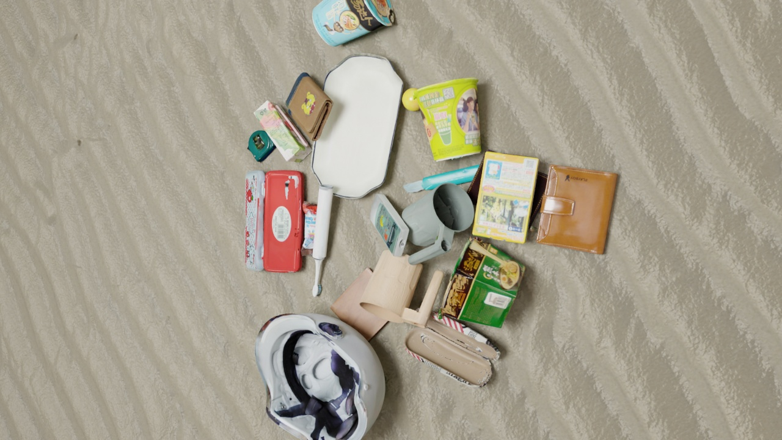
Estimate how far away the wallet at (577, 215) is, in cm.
89.7
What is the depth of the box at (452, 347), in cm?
95.8
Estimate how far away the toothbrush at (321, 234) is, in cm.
106.0
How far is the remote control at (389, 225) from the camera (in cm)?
98.2
